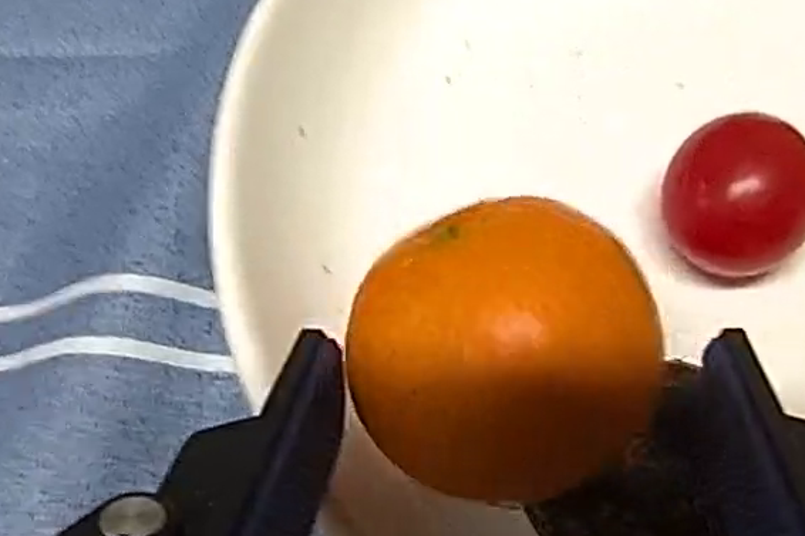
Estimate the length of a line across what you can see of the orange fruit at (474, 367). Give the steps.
Real size ≈ 4.0 cm
Edge pixels: (361, 422), (646, 286)
Size in the image = √((646 - 361)² + (422 - 286)²) = 316 px
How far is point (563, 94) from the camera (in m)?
0.200
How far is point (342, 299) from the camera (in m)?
0.153
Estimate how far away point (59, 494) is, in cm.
13.8
